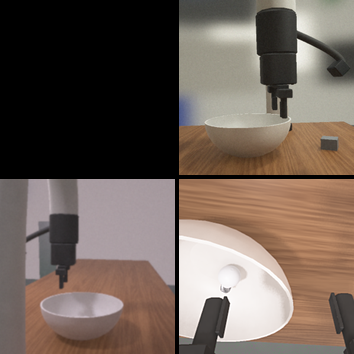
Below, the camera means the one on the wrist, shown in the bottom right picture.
### Please estimate how far the bulb lies ahead of the gripper tips along its pointing axis.
A. 99 mm
B. 65 mm
C. 42 mm
B. 65 mm

### For alignment with the bowl, what lateral step should the arm take?
A. right 121 mm
B. left 121 mm
B. left 121 mm

### How far to the side of the end effector does the bulb lie?
A. right 60 mm
B. left 60 mm
B. left 60 mm

### Work out how far the bowl is from the camera's viewpoint.
A. 241 mm
B. 504 mm
A. 241 mm

